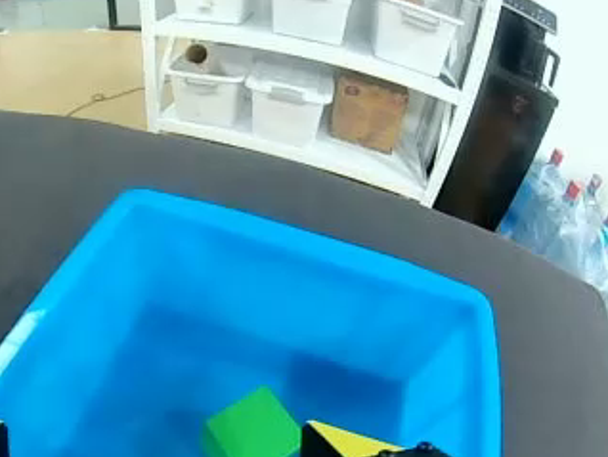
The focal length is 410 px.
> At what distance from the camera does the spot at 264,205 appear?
~0.9 feet.
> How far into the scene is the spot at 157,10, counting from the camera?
~4.5 feet.
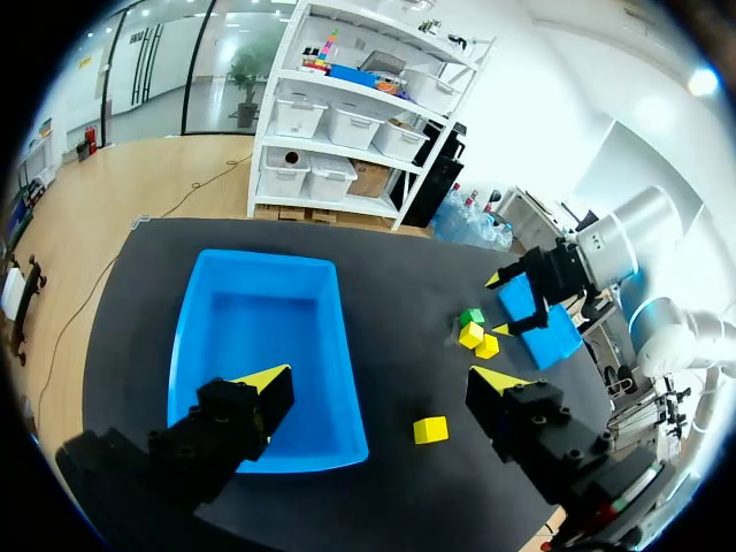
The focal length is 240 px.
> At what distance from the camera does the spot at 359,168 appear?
~5.1 feet.
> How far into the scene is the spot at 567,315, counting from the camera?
~1.6 feet.
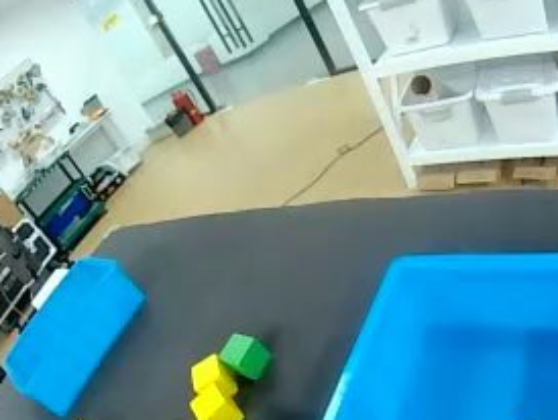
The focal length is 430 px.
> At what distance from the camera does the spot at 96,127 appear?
~14.3 feet.
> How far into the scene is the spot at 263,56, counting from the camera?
~12.2 feet.
